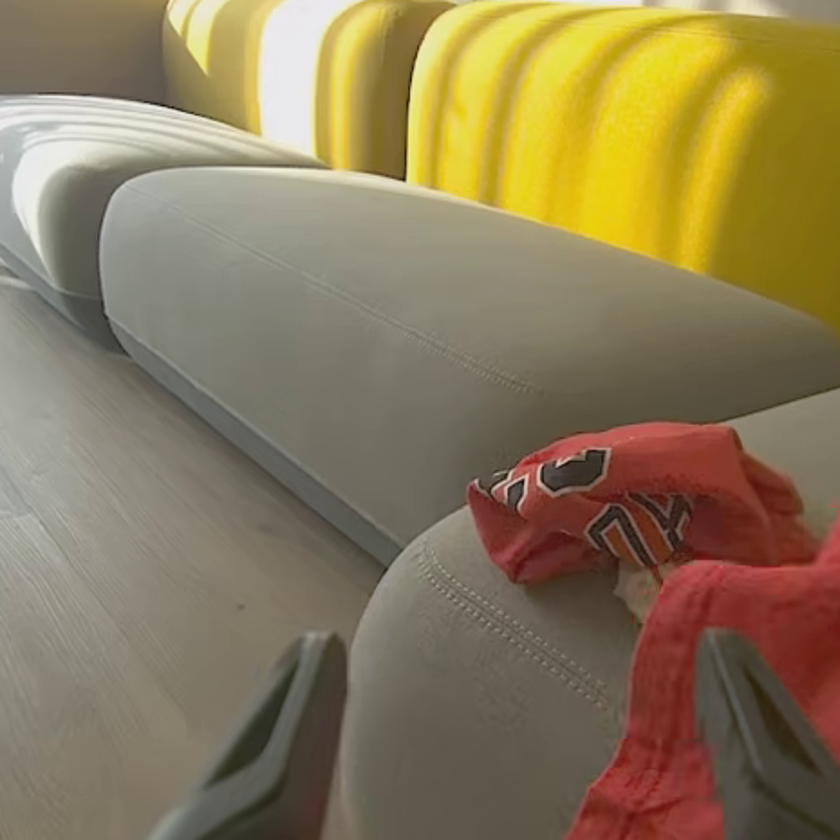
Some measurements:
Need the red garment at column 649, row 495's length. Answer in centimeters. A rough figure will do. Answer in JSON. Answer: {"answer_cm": 17}
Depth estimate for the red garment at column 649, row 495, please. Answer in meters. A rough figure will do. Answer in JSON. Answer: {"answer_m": 0.42}
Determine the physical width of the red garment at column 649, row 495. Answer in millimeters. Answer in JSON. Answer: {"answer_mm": 72}
